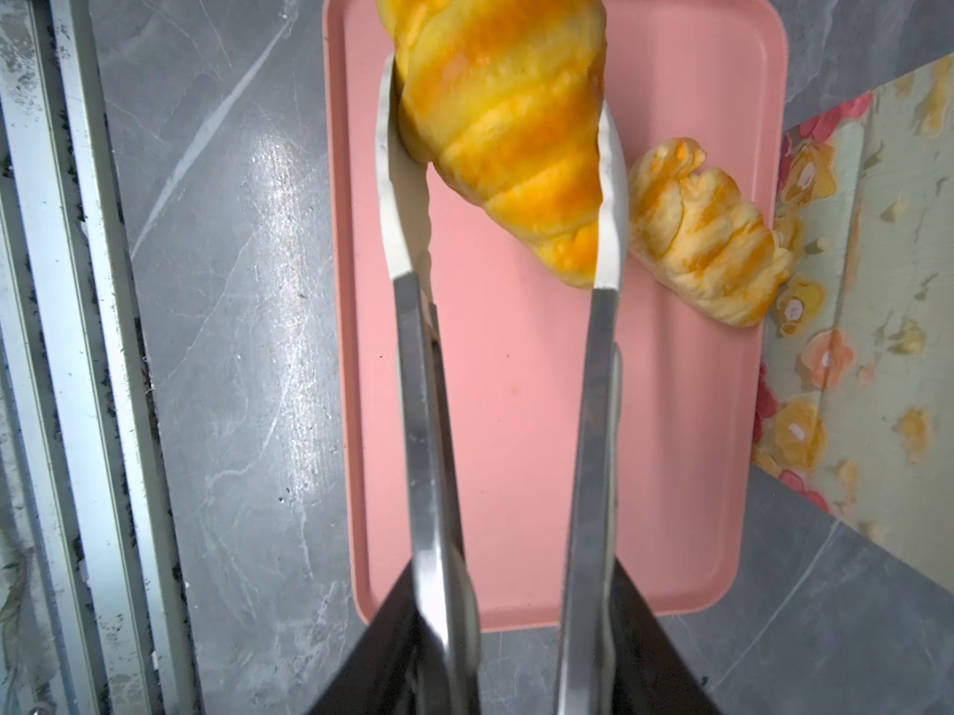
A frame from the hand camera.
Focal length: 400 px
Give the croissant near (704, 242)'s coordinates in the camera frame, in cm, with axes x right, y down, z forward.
(10.4, -5.2, 21.7)

